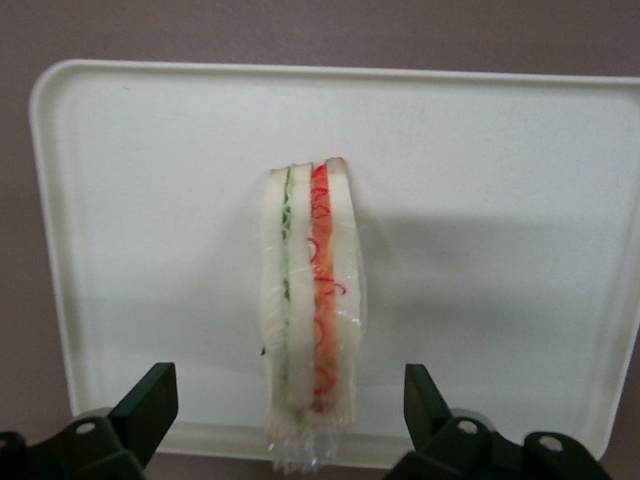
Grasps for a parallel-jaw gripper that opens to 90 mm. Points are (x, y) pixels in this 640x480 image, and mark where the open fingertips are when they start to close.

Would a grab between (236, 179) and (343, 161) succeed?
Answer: No

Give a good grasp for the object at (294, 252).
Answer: [[241, 321], [382, 324]]

